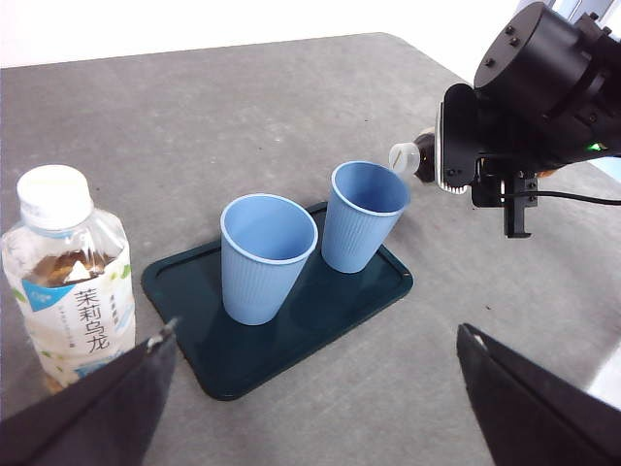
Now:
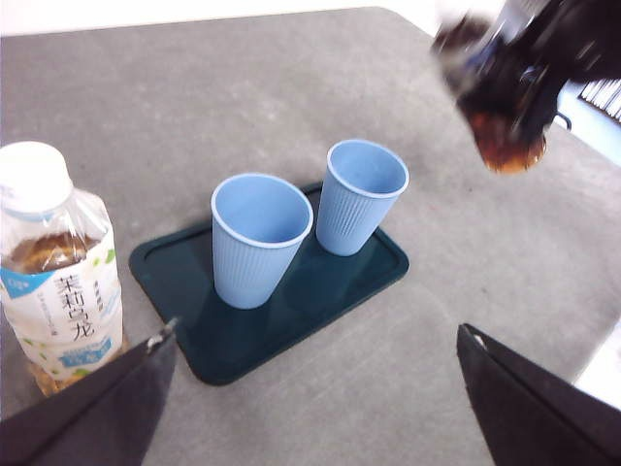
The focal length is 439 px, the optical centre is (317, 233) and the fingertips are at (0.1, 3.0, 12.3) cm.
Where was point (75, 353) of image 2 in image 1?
[90, 366]
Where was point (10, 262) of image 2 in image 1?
[34, 276]
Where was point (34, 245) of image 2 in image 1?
[56, 260]
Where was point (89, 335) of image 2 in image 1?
[104, 348]
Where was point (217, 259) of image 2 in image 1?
[226, 276]
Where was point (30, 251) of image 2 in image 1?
[52, 267]
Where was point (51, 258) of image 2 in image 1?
[72, 273]
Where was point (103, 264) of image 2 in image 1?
[120, 278]
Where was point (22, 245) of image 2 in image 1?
[45, 260]
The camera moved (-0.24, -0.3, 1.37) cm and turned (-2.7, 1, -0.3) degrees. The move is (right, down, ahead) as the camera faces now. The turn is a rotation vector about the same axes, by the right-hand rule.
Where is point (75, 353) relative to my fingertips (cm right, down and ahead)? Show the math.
Match in image 1: (90, 366)
Lens distortion: small
Without the rotation = (90, 366) rotated by (2.7, -1, 0.3) degrees = (83, 344)
Parallax in y = 344 - 353 = -9 px, too small to triangulate
Depth by eye ~ 26.9 cm
Right of the camera = (x - centre x) * depth / focal length = (75 - 317) * 26.9 / 439 = -14.8 cm
Down from the camera = (y - centre y) * depth / focal length = (353 - 233) * 26.9 / 439 = 7.4 cm
From the fingertips = (right, down, depth) - fingertips = (-14.8, 7.4, 26.9) - (0.1, 3.0, 12.3) = (-14.9, 4.4, 14.6) cm
Between the fingers? no
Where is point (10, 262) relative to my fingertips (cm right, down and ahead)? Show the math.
Match in image 1: (34, 276)
Lens distortion: small, but the point shifts too little to triangulate reliably
Depth by eye ~ 20.9 cm
Right of the camera = (x - centre x) * depth / focal length = (10 - 317) * 20.9 / 439 = -14.6 cm
Down from the camera = (y - centre y) * depth / focal length = (262 - 233) * 20.9 / 439 = 1.4 cm
From the fingertips = (right, down, depth) - fingertips = (-14.6, 1.4, 20.9) - (0.1, 3.0, 12.3) = (-14.7, -1.6, 8.6) cm
Between the fingers? no
